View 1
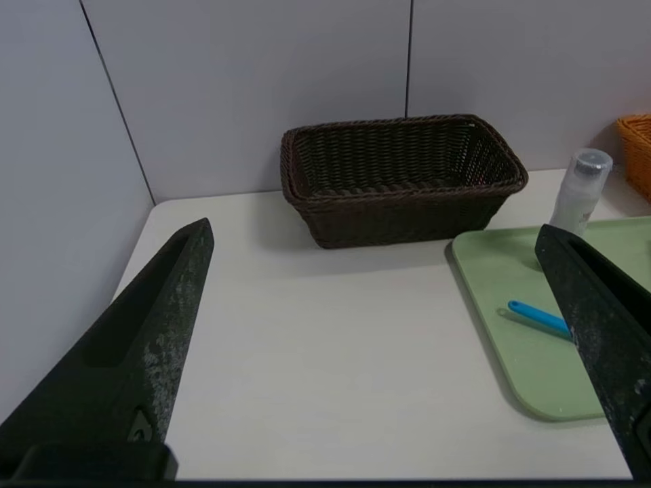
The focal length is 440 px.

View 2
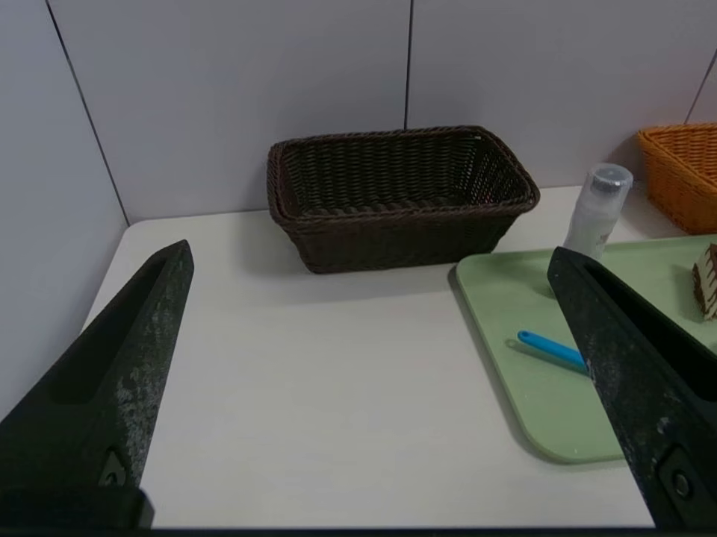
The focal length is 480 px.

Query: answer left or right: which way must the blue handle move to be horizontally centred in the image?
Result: left
